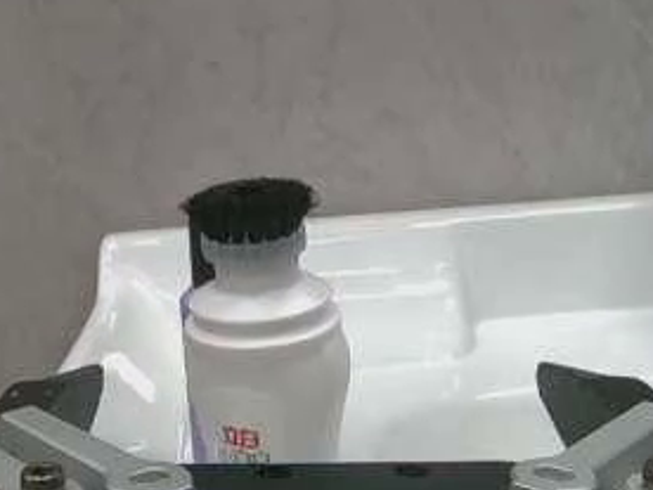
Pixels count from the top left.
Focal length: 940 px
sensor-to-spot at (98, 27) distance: 559 mm
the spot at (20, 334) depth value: 600 mm
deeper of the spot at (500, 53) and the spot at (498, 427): The spot at (500, 53)
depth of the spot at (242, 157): 584 mm
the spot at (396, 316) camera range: 564 mm
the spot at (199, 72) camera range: 570 mm
